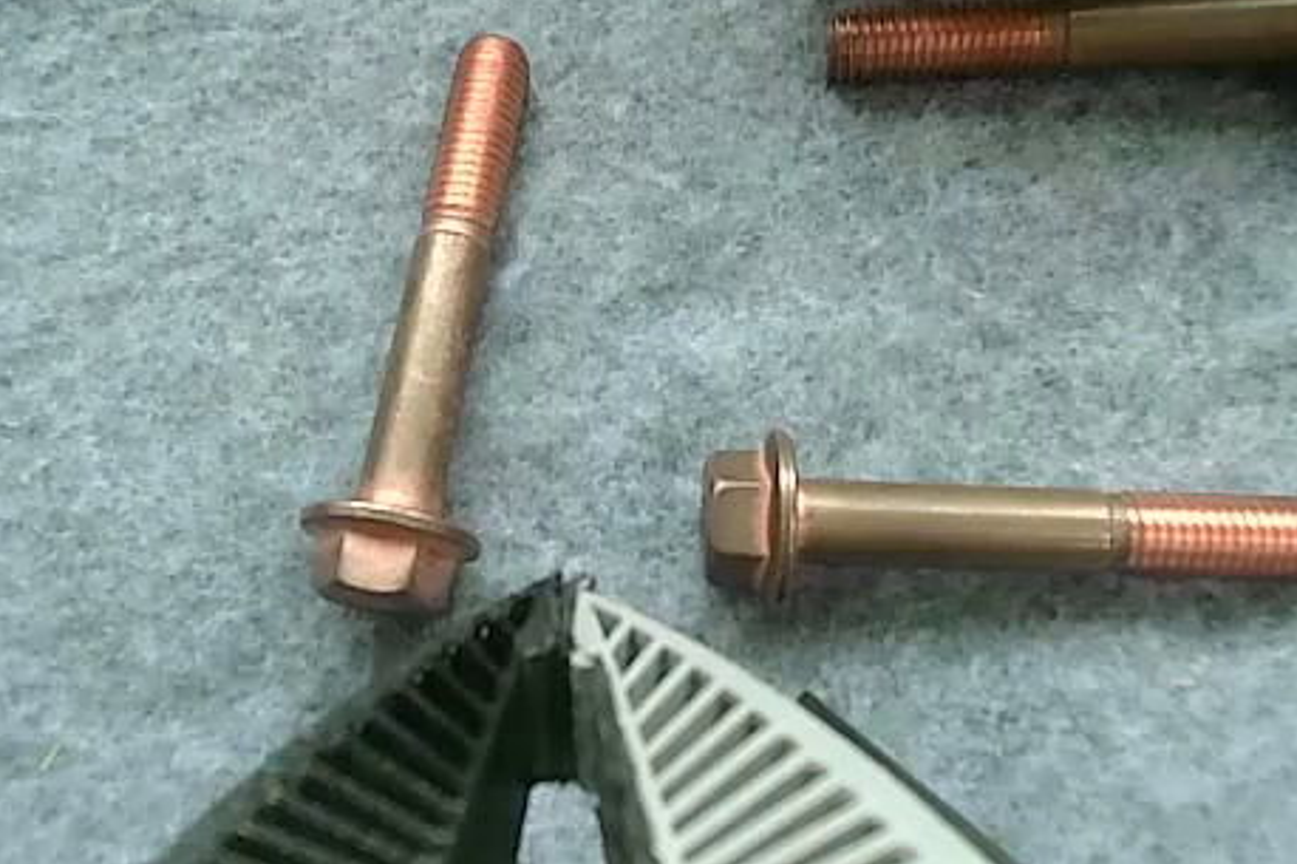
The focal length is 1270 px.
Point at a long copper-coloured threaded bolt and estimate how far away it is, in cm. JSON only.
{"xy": [774, 522], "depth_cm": 13.9}
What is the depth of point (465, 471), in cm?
15.7
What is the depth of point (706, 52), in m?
0.171
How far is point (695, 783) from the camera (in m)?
0.095
